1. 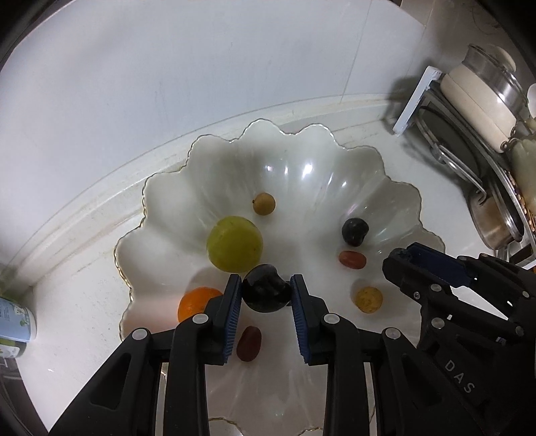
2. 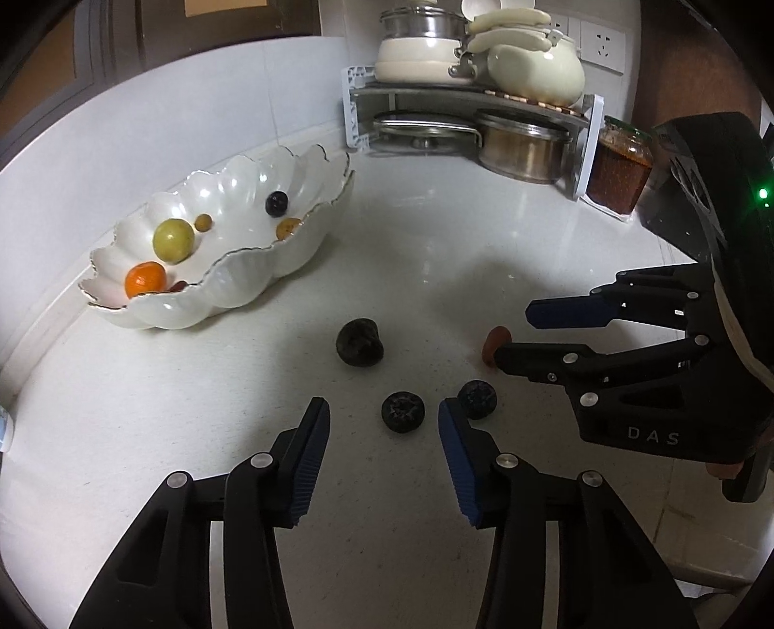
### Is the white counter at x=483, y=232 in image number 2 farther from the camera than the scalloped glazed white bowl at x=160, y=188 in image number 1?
Yes.

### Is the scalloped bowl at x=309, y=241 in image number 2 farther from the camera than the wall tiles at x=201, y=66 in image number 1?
Yes.

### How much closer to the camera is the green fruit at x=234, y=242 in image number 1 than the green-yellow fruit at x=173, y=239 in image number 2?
8 centimetres.

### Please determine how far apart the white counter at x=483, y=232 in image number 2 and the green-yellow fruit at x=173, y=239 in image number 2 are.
31 centimetres.

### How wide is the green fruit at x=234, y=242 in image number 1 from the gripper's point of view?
5 centimetres.

